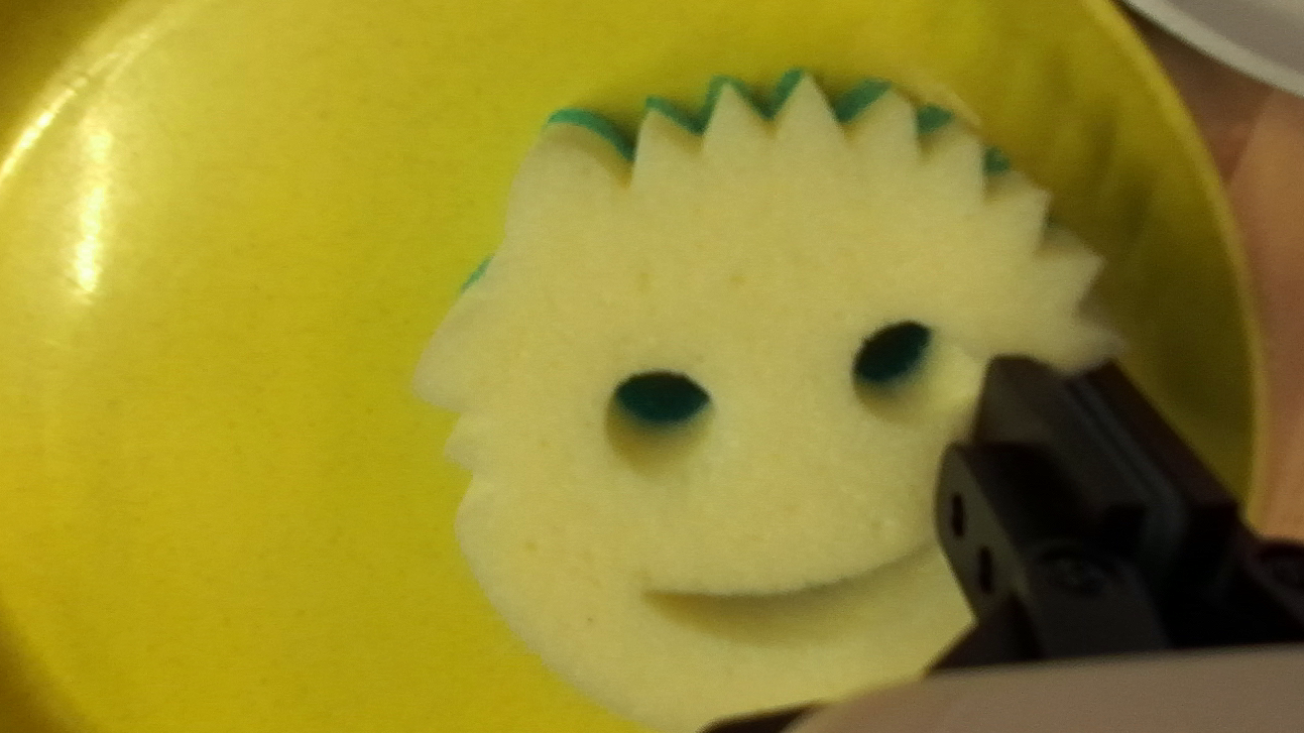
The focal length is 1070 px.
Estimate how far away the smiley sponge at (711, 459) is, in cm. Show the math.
True size ~ 9.9 cm
Opposite edges: (587, 696), (903, 94)
Size in pixels = sqrt((903 - 587)**2 + (696 - 94)**2) = 680 px
Depth = focal length * true size / size in pixels = 1070 * 9.9 / 680 = 15.6 cm
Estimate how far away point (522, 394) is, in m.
0.152
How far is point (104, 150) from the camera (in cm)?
17.5
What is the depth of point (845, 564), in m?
0.161
